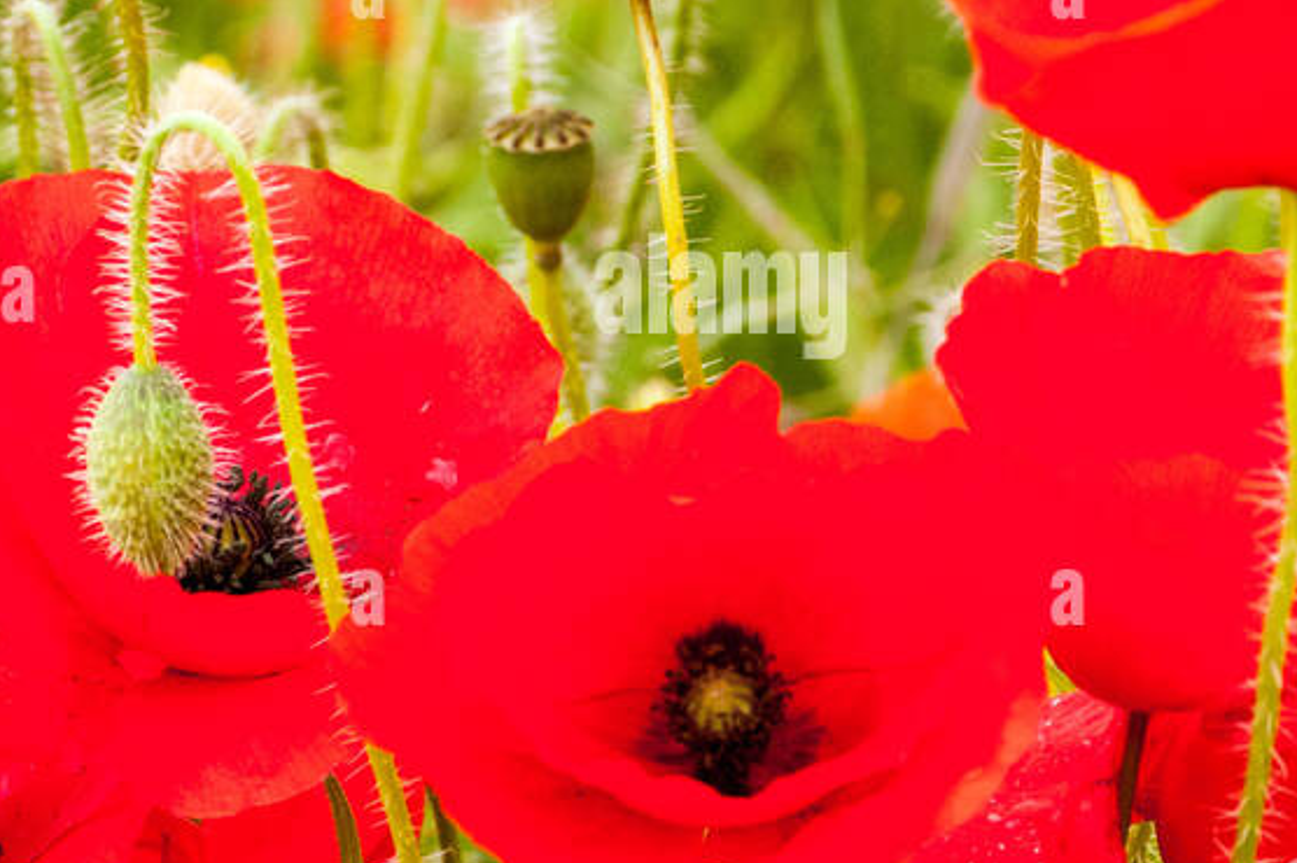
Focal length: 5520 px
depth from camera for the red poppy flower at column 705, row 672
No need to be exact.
About 23 inches.
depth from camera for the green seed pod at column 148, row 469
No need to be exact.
About 22 inches.
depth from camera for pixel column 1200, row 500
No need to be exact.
About 22 inches.
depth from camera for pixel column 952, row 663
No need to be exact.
About 22 inches.
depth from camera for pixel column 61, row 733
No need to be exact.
About 24 inches.
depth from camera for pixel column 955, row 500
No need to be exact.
About 22 inches.
